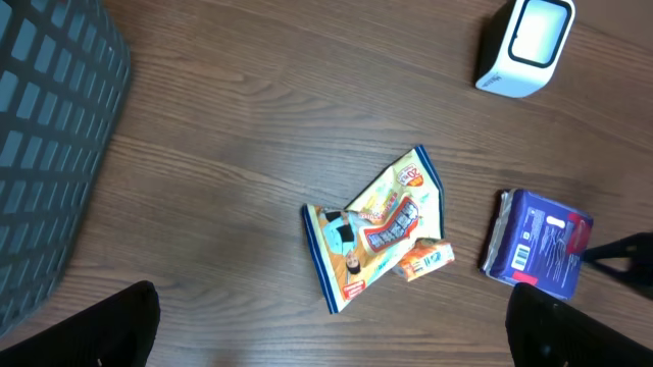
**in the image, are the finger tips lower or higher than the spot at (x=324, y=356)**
Higher

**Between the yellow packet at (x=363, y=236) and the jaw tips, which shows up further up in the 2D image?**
The yellow packet at (x=363, y=236)

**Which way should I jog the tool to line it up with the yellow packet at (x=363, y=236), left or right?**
Right

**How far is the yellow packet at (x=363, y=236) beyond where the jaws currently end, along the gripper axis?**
Approx. 11.0 in

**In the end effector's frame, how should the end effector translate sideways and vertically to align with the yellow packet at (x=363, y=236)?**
1.8 in to the right / 6.8 in down

